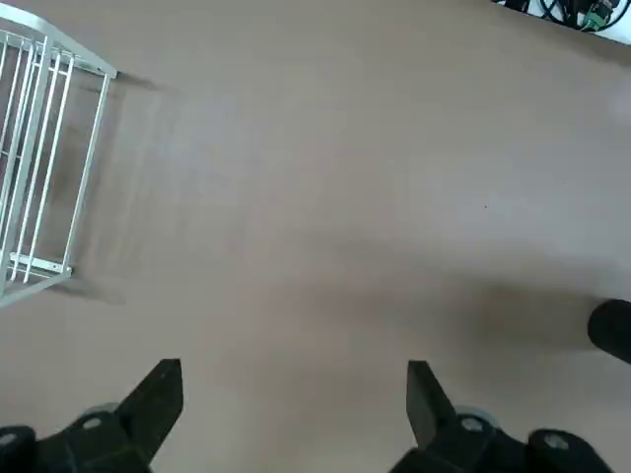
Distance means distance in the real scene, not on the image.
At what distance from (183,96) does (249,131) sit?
4.22 inches

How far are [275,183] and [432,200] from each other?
0.249 m

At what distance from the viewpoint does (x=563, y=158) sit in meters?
0.617

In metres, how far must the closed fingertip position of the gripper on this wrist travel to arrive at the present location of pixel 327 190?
0.457

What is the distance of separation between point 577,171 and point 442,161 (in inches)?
9.10

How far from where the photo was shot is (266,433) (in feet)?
2.091

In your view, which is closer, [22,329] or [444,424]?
[444,424]

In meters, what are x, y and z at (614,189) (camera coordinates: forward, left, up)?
(0.631, -0.495, 0.087)

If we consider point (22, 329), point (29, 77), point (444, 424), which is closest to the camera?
point (444, 424)

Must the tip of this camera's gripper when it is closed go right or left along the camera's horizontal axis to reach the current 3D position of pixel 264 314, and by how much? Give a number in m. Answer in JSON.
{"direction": "left", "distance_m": 0.075}

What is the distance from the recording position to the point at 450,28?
0.576 m

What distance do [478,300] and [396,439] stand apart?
0.919 feet

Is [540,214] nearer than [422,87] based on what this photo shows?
No

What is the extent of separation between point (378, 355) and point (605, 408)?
0.437 m

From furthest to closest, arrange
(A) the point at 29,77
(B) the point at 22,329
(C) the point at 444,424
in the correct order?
(B) the point at 22,329
(A) the point at 29,77
(C) the point at 444,424

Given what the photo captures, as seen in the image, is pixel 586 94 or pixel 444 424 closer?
pixel 444 424

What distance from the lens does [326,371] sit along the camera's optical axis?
0.631 meters

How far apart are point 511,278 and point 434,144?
26.0 cm

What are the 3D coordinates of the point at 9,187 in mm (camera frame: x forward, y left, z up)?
(538, 437, 77)

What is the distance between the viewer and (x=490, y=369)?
656mm

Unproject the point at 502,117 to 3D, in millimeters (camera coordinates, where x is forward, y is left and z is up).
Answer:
(601, -292, 197)

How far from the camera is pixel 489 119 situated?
59.9cm

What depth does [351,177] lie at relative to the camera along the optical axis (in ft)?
1.946

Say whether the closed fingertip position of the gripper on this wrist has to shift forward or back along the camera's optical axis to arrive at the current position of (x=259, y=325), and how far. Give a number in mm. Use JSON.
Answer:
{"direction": "forward", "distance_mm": 456}

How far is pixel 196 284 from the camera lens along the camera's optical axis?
0.595 m

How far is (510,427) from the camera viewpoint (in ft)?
2.211

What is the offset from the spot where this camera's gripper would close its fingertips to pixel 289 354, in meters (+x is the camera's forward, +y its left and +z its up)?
(0.466, 0.037, -0.132)
